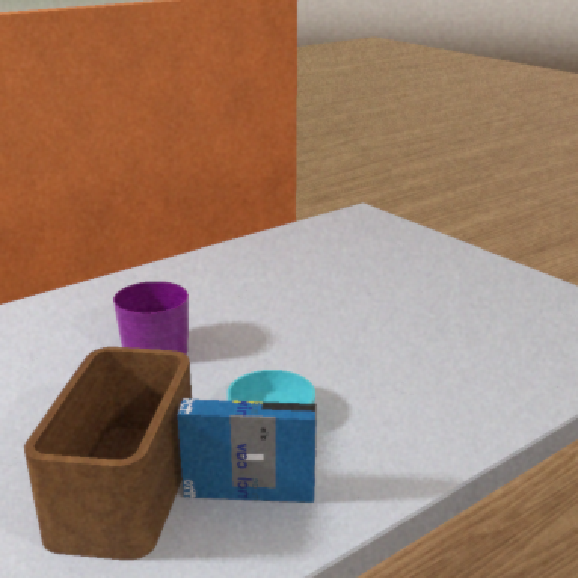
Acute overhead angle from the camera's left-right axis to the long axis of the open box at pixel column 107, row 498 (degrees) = 82°
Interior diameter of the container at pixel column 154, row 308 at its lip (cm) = 6.7 centimeters
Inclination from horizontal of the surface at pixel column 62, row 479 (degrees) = 90°
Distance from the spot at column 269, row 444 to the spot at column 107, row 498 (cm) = 11.7 centimeters
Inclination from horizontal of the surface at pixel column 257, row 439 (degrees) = 90°
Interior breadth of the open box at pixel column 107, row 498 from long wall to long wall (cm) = 6.7 centimeters
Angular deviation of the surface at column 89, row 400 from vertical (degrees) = 0°
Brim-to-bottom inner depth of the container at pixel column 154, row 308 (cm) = 5.5 centimeters
